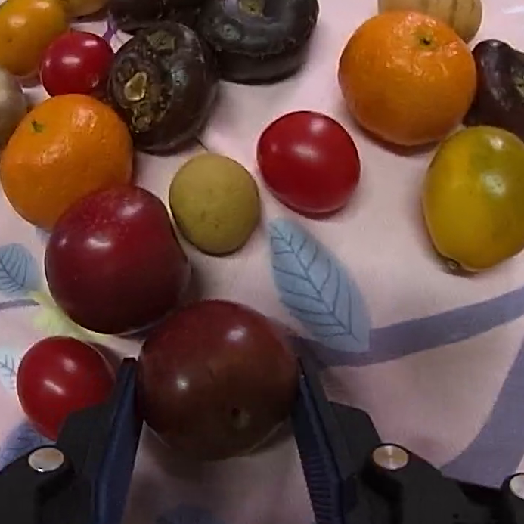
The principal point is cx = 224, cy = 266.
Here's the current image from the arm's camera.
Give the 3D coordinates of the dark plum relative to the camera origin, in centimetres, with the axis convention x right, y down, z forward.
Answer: (-0.1, 2.7, 10.1)
